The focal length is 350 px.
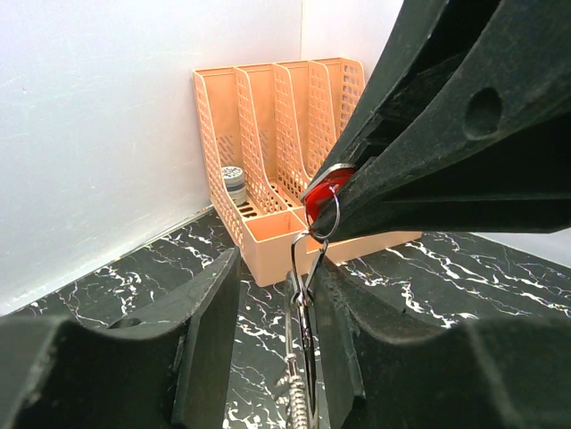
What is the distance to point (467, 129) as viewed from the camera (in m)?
0.07

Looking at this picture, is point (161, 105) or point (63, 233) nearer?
point (63, 233)

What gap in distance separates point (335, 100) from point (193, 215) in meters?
0.40

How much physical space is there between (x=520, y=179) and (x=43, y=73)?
585 mm

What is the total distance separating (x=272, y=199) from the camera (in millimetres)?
654

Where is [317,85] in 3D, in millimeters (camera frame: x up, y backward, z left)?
(269, -715, -78)

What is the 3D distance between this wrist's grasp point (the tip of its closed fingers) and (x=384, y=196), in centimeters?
6.1

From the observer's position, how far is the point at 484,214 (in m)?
0.11

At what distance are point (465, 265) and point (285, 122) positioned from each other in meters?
0.43

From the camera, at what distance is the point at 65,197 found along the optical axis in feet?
1.80

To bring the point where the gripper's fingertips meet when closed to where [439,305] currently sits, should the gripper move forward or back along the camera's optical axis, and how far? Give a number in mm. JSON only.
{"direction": "forward", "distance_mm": 359}

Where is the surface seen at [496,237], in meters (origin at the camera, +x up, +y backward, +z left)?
(-0.038, -0.645, -0.405)

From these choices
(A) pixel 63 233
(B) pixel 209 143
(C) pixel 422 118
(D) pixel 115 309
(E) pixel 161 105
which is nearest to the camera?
(C) pixel 422 118

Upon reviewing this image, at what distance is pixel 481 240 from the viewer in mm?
639

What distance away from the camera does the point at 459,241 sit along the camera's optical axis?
0.64 metres

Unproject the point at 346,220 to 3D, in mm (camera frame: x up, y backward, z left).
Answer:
(-1, -117, -23)

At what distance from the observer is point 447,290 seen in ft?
1.75

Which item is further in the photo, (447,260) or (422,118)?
(447,260)

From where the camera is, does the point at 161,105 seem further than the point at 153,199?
No

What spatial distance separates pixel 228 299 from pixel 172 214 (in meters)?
0.63

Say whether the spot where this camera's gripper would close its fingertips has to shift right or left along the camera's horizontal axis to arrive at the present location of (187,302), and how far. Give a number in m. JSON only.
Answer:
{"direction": "left", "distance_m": 0.021}

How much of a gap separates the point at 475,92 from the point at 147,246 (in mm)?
651

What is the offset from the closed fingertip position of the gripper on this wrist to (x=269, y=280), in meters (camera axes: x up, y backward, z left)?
(-0.080, -0.399, 0.013)

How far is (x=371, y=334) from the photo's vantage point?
63mm

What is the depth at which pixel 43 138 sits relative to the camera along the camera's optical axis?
50.4cm

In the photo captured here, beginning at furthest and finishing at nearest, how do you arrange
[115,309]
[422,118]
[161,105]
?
[161,105], [115,309], [422,118]

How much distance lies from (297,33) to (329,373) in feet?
2.75
